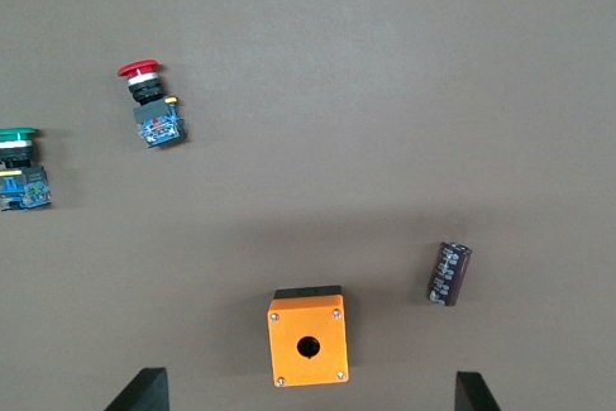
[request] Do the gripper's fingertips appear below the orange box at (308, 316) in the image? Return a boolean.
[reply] True.
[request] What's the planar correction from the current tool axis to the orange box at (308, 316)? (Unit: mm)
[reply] Left by 25 millimeters, down by 80 millimeters.
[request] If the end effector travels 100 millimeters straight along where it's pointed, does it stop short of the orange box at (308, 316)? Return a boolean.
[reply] True
